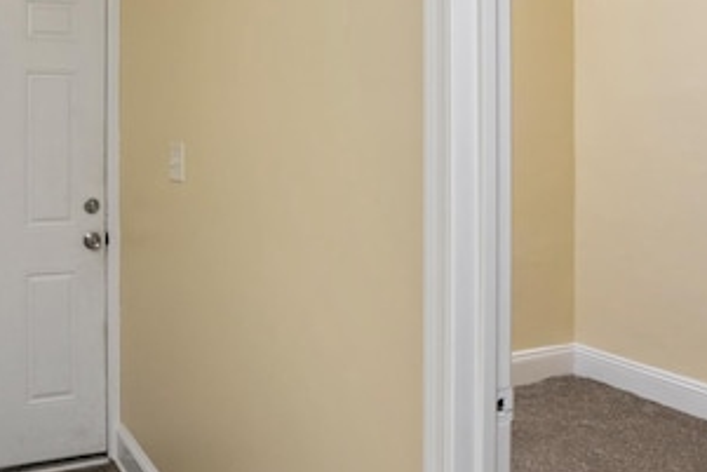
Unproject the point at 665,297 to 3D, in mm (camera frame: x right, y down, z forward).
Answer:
(1489, 286, 4048)

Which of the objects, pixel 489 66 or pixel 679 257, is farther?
pixel 679 257

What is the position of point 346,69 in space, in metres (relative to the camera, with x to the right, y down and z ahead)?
(-0.02, -0.33, 1.63)

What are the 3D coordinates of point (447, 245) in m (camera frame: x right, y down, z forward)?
(0.15, 0.01, 1.32)

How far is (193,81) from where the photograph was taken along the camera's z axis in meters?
2.51

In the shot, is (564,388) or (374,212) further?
(564,388)

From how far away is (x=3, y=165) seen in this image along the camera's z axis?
3.18m

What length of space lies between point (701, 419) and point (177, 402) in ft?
8.09

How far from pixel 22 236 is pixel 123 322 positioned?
534mm

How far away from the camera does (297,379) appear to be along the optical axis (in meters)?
1.89

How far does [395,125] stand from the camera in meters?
1.47

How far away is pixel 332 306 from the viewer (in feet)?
5.66

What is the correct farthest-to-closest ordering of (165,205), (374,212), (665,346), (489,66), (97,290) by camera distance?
(665,346) > (97,290) > (165,205) > (374,212) > (489,66)

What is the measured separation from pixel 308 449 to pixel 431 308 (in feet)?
2.07

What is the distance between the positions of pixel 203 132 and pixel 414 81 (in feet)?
3.83

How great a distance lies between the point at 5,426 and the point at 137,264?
850 millimetres

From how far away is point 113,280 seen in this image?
3.40m

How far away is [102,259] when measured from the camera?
338 centimetres

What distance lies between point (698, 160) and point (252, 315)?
101 inches

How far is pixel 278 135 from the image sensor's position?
1.93m

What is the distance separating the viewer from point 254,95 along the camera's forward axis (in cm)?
207

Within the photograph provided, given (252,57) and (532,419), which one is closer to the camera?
(252,57)

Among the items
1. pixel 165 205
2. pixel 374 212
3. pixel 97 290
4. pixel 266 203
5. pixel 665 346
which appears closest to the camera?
pixel 374 212
